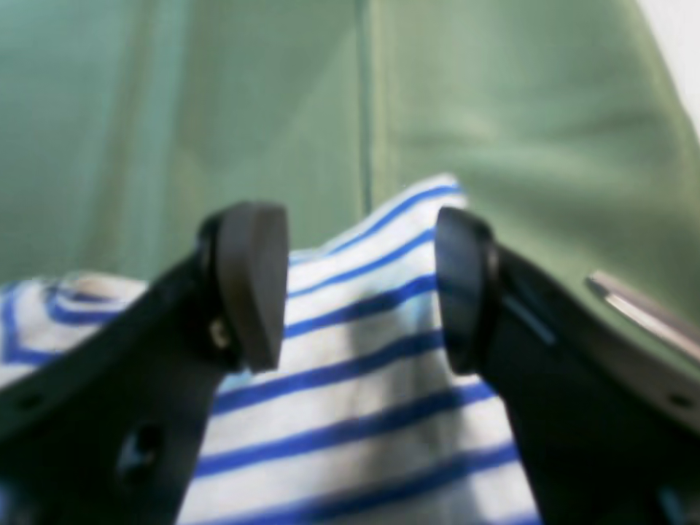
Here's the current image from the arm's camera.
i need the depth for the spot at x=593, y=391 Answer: Around 0.060 m.
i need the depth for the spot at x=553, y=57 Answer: Around 0.214 m.
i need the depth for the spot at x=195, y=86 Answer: Around 0.232 m.
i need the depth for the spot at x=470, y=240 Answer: Around 0.091 m.
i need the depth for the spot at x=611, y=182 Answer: Around 0.186 m.
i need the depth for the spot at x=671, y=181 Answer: Around 0.181 m.
